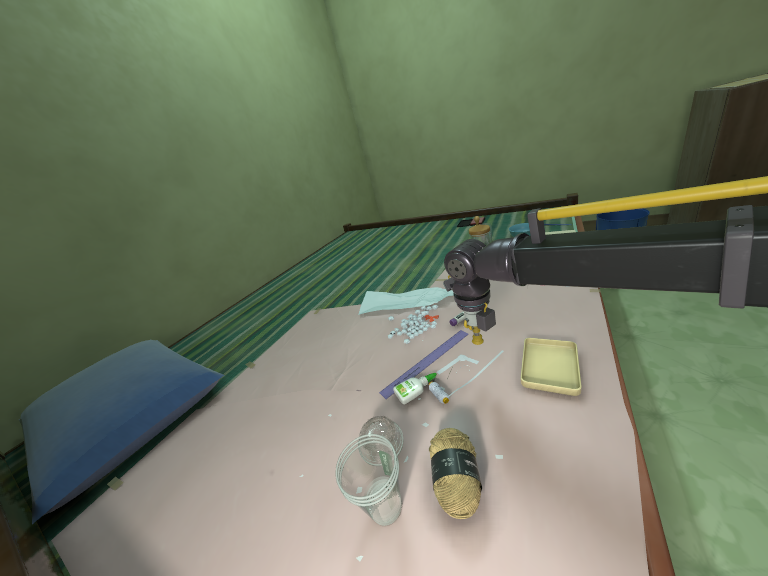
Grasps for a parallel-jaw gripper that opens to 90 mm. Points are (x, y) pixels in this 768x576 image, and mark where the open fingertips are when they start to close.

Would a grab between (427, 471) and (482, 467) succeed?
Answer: Yes

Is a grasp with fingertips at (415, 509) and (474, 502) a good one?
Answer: No

